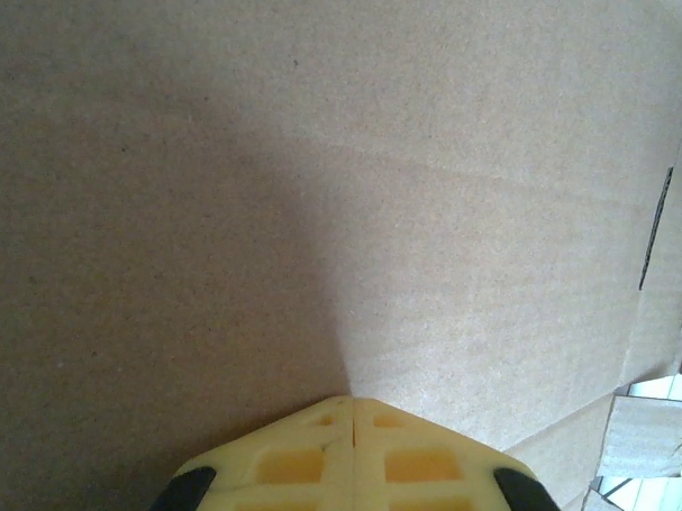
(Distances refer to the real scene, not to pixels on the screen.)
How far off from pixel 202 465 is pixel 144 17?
6.3 centimetres

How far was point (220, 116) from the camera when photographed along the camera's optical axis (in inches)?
2.66

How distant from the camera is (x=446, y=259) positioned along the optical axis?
0.111 metres

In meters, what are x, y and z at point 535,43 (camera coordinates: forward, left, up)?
(0.115, -0.051, 0.055)

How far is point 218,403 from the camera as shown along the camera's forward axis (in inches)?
3.05

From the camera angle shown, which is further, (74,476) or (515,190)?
(515,190)

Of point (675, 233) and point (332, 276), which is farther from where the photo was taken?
point (675, 233)

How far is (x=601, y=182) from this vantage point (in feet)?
0.523

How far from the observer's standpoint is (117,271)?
0.063 meters

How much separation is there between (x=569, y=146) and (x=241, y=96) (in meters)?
0.112

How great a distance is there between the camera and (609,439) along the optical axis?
0.231 m

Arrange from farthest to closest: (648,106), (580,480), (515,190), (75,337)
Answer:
(580,480) > (648,106) > (515,190) > (75,337)

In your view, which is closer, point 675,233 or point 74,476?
point 74,476

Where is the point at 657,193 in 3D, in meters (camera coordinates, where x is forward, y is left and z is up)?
(0.201, -0.145, 0.028)

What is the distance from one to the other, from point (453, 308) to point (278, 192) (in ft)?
0.204

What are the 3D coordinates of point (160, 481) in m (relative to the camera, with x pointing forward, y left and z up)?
(0.074, 0.030, -0.038)

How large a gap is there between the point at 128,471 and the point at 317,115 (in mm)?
66

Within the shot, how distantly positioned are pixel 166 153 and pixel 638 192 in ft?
0.635

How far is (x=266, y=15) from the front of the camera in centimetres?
6.9

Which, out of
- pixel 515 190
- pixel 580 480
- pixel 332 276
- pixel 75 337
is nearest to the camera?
pixel 75 337

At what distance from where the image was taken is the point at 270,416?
0.085m

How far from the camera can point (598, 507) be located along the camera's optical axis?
0.247 metres
